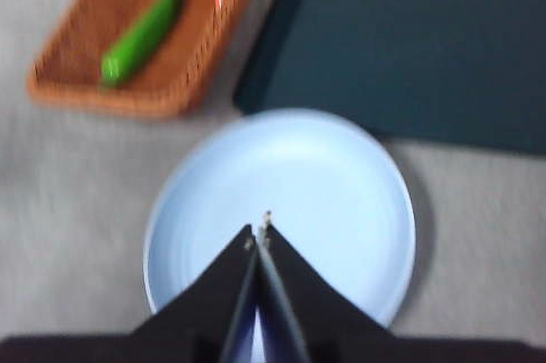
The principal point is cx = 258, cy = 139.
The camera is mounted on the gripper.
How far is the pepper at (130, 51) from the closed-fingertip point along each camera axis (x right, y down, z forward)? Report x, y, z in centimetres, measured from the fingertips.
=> (-12.4, -11.4, 36.5)
